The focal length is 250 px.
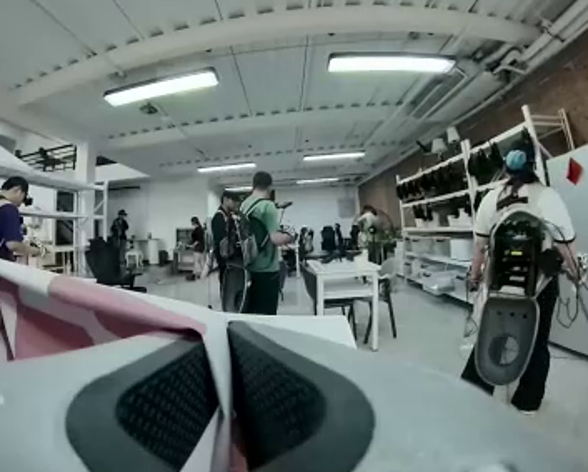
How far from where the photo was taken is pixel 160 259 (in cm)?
454.0

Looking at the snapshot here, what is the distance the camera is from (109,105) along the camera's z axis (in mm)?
2389

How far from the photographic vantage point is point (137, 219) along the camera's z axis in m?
4.396

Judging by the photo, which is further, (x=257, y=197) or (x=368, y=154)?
(x=368, y=154)

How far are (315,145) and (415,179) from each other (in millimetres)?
1944

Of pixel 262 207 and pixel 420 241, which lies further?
pixel 420 241

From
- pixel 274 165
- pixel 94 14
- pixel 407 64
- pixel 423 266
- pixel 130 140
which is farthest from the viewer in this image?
pixel 274 165

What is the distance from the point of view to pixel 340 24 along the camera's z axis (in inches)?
62.32

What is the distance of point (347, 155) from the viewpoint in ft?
15.354

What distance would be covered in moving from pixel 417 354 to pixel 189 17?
346.1 centimetres

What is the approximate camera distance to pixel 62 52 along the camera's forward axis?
4.212 ft

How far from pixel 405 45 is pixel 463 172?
1707 millimetres

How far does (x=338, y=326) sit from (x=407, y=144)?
4900 mm

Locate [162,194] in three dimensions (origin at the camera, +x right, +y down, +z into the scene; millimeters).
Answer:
(-2606, -792, 4496)

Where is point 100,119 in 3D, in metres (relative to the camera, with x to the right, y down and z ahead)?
(-2.717, -1.630, 2.644)

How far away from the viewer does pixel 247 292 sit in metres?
2.029

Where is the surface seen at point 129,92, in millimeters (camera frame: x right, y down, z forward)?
(-1460, -1292, 1716)

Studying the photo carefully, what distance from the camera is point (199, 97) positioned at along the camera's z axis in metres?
2.696

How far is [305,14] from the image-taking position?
5.096 ft

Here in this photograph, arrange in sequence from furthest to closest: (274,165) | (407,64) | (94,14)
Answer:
(274,165)
(407,64)
(94,14)

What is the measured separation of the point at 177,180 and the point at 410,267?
467.8cm

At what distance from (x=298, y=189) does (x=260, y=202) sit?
11.120ft

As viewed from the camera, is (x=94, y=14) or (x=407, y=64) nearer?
(x=94, y=14)
